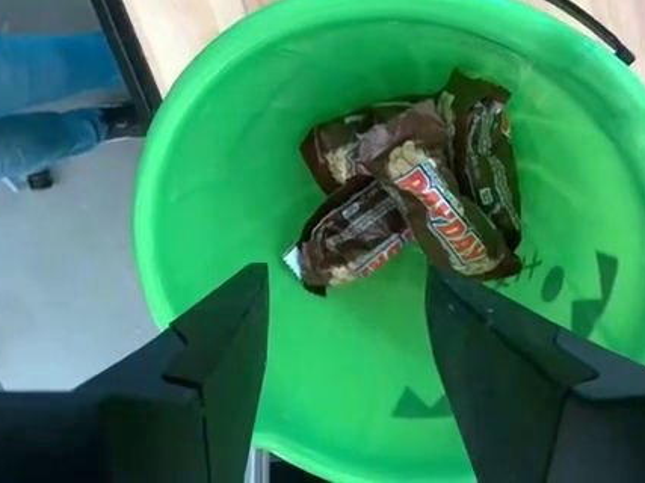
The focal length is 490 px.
Question: Horizontally speaking, does the green bucket at (222,136) need to move left or right to be in the middle of the image?
Answer: right

Question: In the wrist camera image, does the dark brown candy bar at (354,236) need to be moved right or left to be at the green bucket at (222,136)?
Answer: left

Question: Picture-wise, does getting the green bucket at (222,136) to the dark brown candy bar require moving it down or up?
Answer: down

